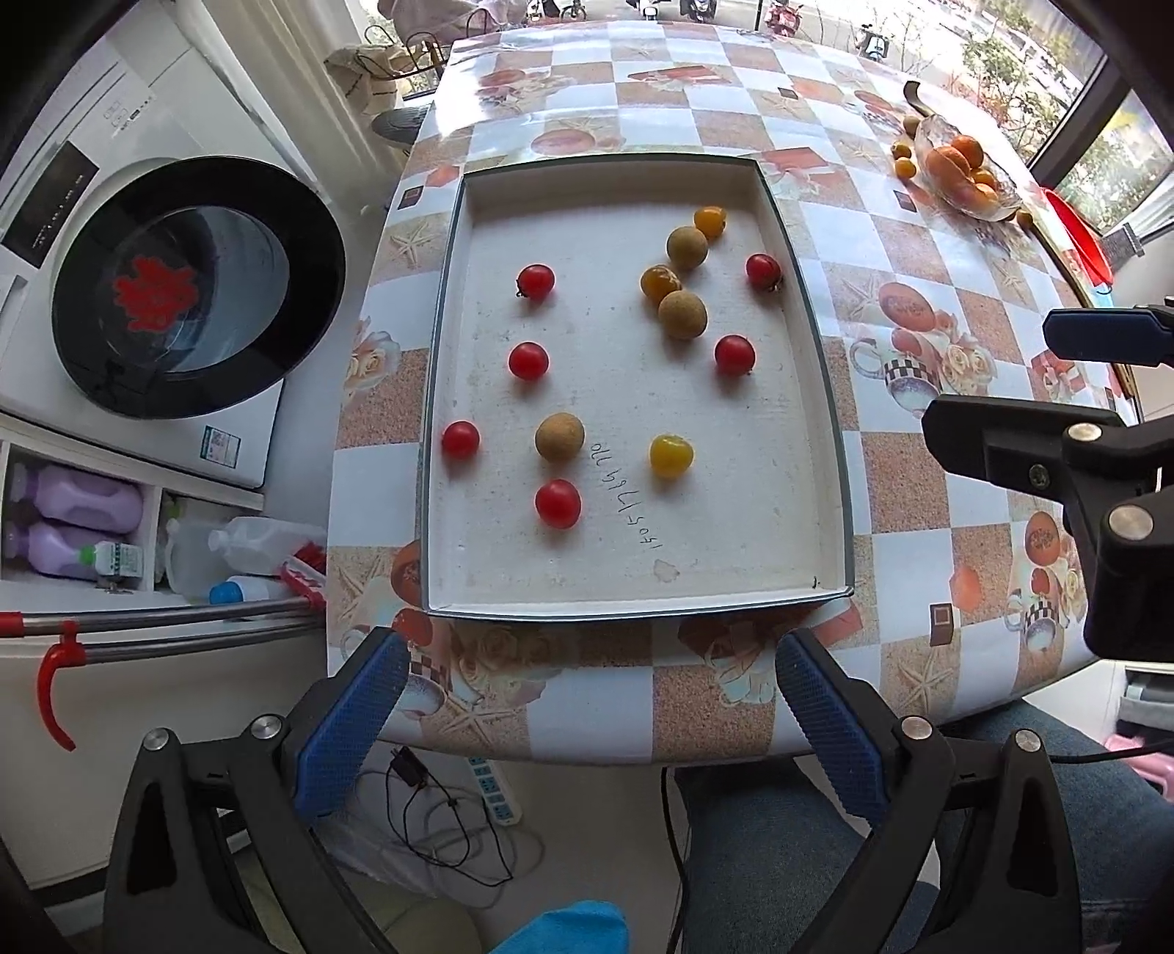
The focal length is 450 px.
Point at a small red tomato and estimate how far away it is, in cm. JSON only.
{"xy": [556, 501], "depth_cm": 22.0}
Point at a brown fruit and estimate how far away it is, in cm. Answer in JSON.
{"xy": [682, 316], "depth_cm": 22.5}
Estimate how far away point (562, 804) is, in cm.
71.4
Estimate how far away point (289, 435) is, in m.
0.858
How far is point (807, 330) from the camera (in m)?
0.220
